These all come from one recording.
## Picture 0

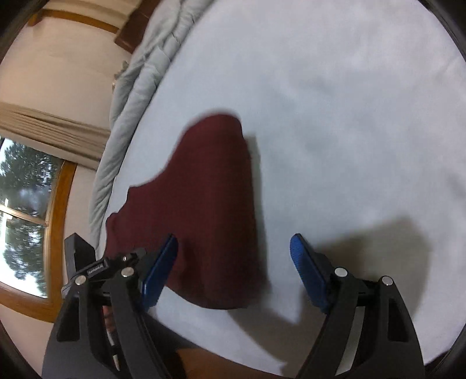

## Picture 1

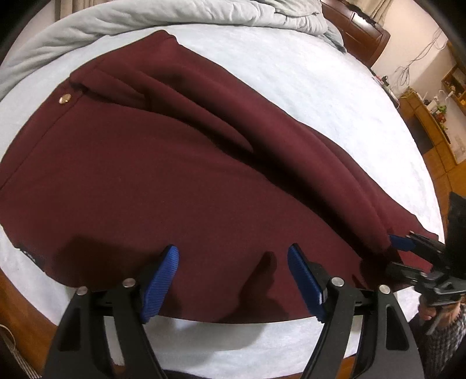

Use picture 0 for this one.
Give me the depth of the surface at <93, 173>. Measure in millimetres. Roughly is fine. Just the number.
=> 1179
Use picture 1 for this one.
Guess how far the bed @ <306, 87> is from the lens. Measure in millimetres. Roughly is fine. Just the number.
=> 329
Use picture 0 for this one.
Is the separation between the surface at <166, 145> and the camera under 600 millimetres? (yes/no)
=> Yes.
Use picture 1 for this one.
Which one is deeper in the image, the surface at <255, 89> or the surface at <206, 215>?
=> surface at <255, 89>
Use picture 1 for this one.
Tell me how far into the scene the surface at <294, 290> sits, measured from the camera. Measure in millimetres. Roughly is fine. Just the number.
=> 136
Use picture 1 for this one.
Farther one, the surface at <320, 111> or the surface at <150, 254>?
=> surface at <320, 111>
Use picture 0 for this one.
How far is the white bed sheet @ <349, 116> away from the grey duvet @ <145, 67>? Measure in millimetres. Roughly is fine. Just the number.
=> 975
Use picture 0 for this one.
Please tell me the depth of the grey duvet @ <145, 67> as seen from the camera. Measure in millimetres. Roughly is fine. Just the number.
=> 674
